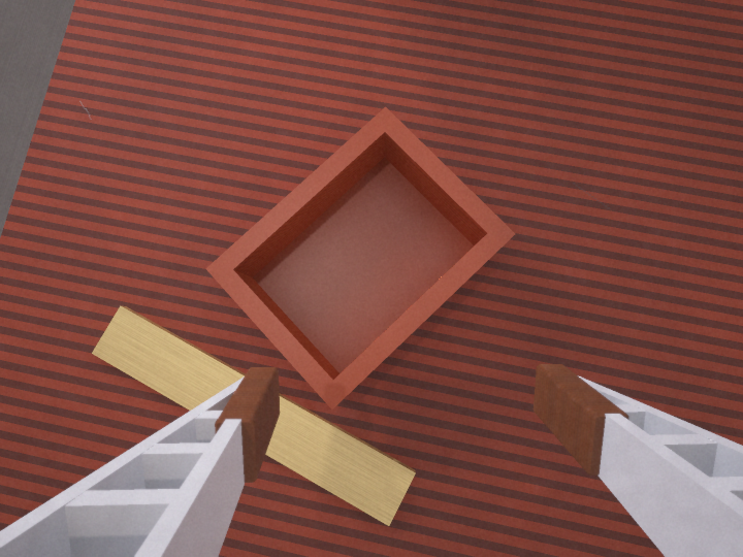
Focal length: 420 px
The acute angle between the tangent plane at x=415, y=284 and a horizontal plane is 0 deg.
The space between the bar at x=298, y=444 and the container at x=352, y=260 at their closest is 1.4 centimeters.
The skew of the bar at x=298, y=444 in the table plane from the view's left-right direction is 28 deg.
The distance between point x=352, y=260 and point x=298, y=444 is 9.7 centimeters.
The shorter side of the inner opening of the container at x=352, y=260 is 6.7 centimeters.
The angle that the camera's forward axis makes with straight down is 7 deg.
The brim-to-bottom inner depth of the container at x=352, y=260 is 2.9 centimeters.
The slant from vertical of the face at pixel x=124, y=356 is 90 deg.
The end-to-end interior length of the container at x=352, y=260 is 9.5 centimeters.
